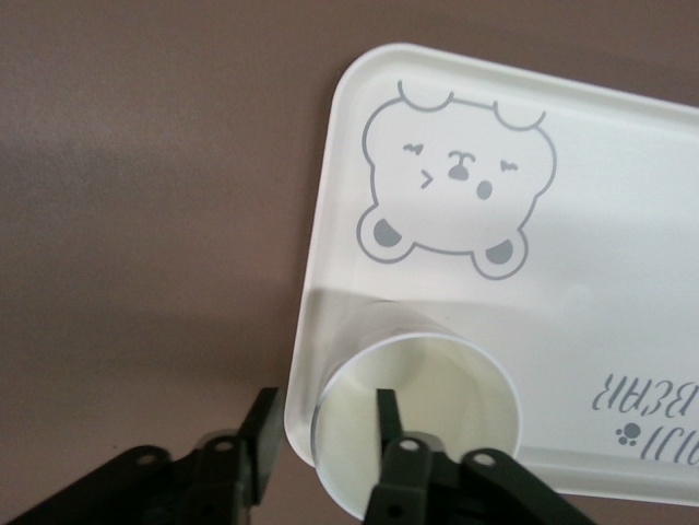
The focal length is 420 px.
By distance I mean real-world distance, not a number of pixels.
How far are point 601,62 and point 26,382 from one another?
338mm

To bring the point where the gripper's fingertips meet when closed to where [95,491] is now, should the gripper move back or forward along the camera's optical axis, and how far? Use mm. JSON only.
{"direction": "back", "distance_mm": 65}

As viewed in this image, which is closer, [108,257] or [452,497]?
[452,497]

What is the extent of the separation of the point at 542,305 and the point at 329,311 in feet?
0.385

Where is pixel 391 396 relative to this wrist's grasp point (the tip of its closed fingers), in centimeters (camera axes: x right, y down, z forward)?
(2.4, -1.5, -1.0)

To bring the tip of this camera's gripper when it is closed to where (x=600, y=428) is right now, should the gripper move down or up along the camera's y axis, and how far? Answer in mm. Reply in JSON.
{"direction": "down", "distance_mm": 34}

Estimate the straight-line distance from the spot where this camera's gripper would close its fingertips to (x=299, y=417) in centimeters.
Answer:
6.3

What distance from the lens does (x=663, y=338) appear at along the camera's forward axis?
0.801 ft

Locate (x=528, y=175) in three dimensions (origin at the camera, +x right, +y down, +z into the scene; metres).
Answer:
(0.091, -0.048, 0.219)

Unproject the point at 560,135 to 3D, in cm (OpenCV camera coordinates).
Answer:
(10.7, -6.8, 21.7)

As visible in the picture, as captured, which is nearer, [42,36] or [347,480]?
[347,480]

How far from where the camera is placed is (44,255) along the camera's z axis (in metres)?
0.206

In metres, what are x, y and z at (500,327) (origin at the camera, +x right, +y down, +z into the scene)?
(0.081, 0.033, 0.232)

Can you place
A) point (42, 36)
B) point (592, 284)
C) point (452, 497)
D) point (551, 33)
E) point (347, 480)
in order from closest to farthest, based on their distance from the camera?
1. point (452, 497)
2. point (347, 480)
3. point (42, 36)
4. point (551, 33)
5. point (592, 284)

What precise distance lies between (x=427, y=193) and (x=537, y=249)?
69mm

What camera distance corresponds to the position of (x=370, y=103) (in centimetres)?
20.4

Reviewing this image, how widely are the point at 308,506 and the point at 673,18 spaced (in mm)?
327

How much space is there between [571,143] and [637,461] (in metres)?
0.197

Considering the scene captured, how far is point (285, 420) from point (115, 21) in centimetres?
20.8

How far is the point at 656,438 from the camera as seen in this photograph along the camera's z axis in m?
0.257

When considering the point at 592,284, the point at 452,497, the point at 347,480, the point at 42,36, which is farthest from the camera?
the point at 592,284

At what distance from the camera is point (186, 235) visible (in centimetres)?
21.1

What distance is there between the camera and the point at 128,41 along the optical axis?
7.62 inches

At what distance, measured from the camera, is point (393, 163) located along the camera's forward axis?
21.1cm

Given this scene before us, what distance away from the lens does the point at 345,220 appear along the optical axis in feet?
0.700

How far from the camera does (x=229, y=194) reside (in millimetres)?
210
